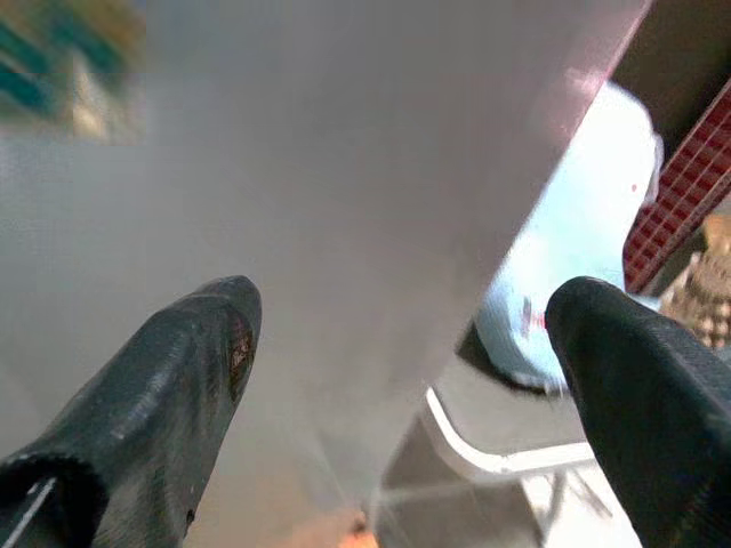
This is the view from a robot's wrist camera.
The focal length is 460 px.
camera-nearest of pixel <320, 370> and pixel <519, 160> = Pixel <519, 160>.
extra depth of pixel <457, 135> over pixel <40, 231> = 49 millimeters.
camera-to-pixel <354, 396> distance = 321 millimeters.
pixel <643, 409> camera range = 70 millimeters.
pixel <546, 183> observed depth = 253 millimeters.
